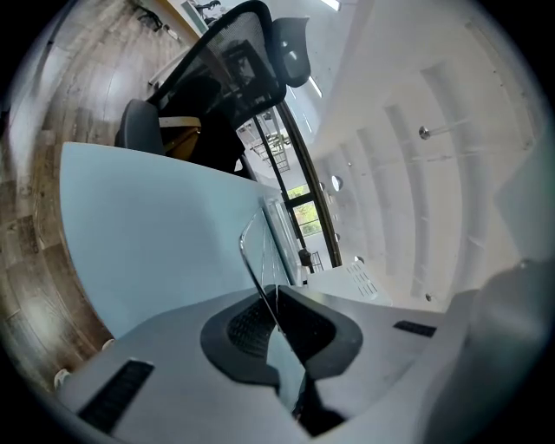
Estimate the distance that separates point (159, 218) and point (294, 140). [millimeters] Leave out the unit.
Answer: 904
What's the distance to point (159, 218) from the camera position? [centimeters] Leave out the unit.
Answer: 7.6
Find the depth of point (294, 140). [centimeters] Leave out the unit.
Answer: 77.8
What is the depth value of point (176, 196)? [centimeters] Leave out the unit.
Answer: 9.6
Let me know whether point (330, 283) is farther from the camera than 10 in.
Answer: Yep
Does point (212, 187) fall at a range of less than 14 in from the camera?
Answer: Yep
